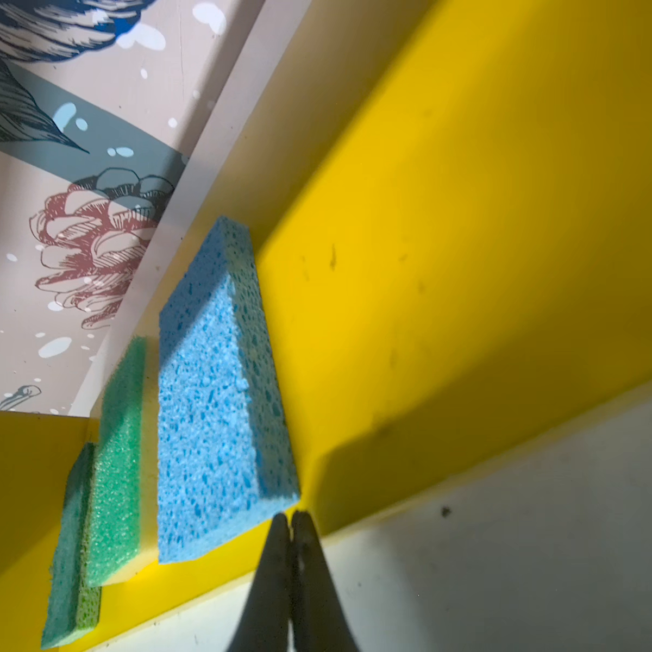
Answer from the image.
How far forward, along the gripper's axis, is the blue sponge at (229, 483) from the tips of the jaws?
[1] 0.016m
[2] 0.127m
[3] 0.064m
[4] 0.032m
[1] 0.016m
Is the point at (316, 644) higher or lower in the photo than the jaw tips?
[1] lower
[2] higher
[1] lower
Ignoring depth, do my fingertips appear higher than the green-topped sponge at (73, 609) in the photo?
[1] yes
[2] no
[1] yes
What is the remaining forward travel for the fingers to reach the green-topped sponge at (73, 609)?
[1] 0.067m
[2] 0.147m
[1] 0.067m
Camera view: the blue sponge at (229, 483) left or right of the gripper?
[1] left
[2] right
[1] left
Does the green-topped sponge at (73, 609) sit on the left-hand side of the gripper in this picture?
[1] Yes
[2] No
[1] Yes
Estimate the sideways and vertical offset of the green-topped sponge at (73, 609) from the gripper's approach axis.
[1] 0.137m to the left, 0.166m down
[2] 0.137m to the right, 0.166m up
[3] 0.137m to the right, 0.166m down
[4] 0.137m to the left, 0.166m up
[1] 0.137m to the left, 0.166m down
